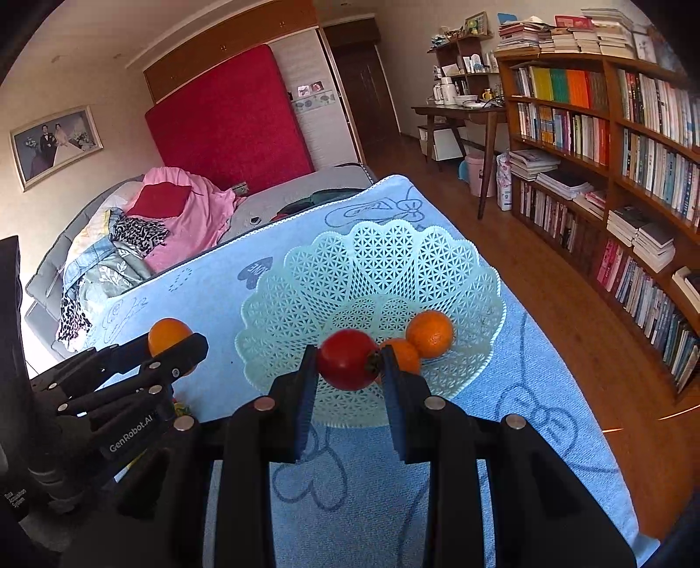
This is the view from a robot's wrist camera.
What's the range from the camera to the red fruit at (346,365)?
10.8 centimetres
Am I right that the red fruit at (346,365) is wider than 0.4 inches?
yes
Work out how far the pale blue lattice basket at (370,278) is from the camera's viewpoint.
28.9 centimetres
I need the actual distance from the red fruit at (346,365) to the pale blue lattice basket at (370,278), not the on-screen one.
18.7 centimetres
